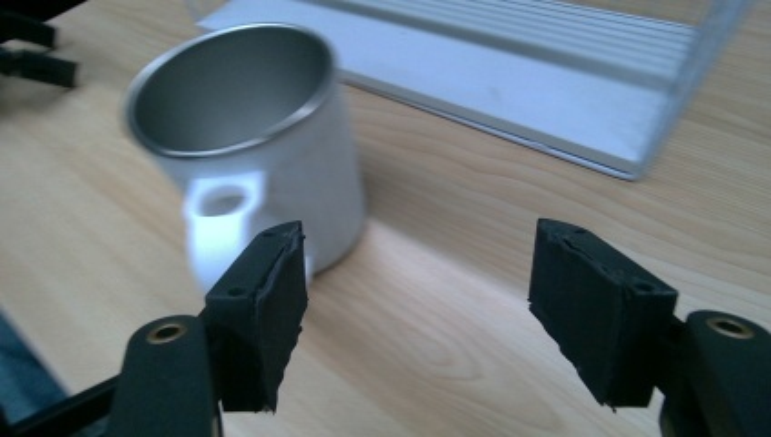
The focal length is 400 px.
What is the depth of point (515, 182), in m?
0.24
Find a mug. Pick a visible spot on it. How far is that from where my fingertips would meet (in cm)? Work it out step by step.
Where the fingertips would meet: at (416, 241), depth ≈ 11.2 cm
Mug: at (264, 155), depth ≈ 13.8 cm
Ahead = object depth − fingertip depth = 13.8 − 11.2 = 2.6 cm
Right of the fingertips ≈ -5.1 cm
Down from the fingertips ≈ -2.8 cm
Total distance = √(ahead² + right² + down²) = √(2.6² + (-5.1)² + (-2.8)²) = 6.4 cm
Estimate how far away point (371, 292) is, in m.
0.21
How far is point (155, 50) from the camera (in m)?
0.39
